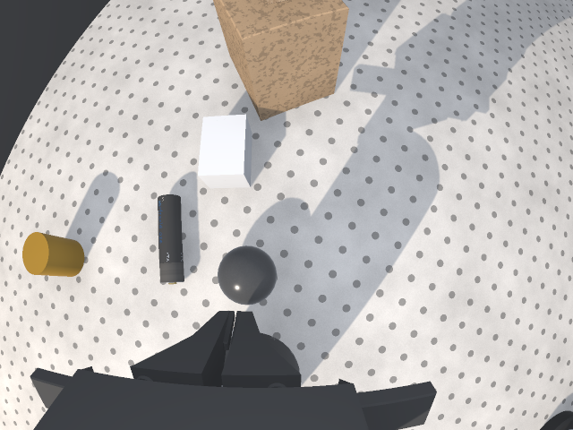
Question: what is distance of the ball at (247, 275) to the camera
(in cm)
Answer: 18.6 centimeters

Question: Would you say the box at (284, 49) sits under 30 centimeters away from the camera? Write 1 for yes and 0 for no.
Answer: 1

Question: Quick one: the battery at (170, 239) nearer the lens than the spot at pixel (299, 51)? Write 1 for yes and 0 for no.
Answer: 0

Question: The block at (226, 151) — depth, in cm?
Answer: 20.9 centimeters

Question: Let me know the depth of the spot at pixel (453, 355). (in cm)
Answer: 20.7 centimeters

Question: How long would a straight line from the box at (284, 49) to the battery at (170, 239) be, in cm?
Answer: 15.0 centimeters

